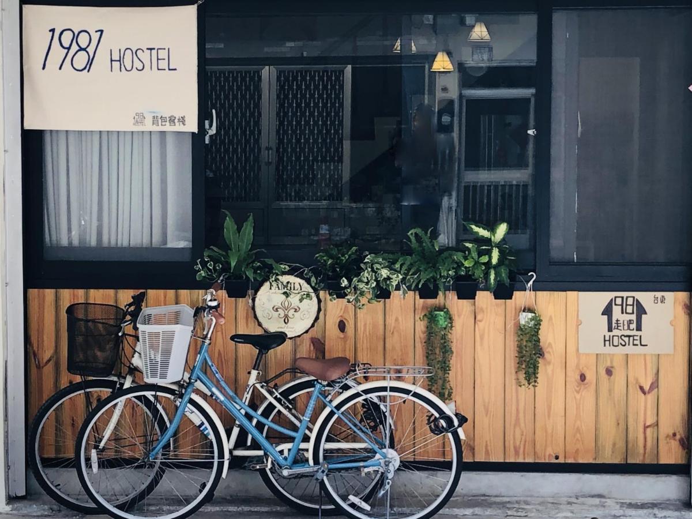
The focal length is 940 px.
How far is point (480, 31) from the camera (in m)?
5.801
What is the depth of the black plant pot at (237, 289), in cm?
571.5
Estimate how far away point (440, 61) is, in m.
5.828
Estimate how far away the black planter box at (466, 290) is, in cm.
568.4
